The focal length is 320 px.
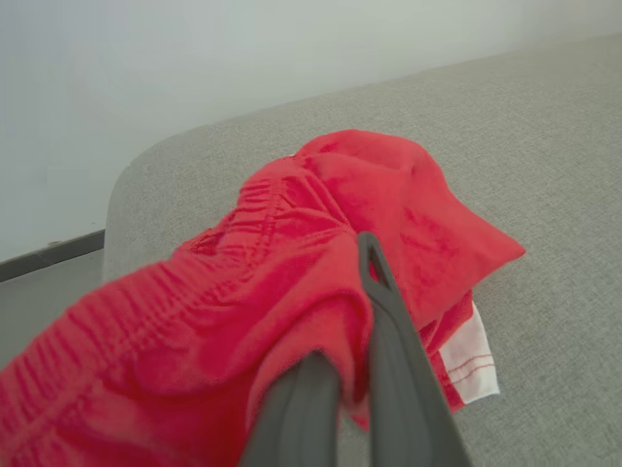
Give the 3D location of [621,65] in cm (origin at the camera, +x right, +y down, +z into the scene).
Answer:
(37.9, -20.6, 34.2)

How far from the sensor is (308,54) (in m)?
0.591

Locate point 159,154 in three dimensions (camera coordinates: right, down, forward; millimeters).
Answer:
(-147, -77, 319)

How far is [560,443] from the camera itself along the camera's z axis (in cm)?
14.0

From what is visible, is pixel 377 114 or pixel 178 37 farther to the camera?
pixel 178 37

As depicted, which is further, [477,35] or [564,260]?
[477,35]

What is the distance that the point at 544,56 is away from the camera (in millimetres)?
364

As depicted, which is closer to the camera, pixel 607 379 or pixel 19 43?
pixel 607 379

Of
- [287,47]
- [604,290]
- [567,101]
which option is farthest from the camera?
[287,47]

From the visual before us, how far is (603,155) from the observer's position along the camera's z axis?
0.829ft

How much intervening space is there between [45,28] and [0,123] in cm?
16.8

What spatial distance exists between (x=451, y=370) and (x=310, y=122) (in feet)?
0.806

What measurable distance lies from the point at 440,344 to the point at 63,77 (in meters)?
0.614

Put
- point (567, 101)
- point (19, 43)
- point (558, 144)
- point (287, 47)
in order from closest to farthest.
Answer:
point (558, 144), point (567, 101), point (19, 43), point (287, 47)

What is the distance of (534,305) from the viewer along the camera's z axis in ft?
0.595

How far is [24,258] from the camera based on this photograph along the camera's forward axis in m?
0.678

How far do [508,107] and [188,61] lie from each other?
486 millimetres

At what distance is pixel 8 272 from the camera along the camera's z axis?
2.239 ft

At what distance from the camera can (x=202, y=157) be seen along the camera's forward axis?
29.8 centimetres

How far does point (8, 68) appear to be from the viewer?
0.452 metres

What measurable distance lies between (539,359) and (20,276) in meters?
0.906

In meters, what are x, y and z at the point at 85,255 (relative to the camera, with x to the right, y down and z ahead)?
(-0.485, 0.047, 0.714)

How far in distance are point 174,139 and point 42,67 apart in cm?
31.7
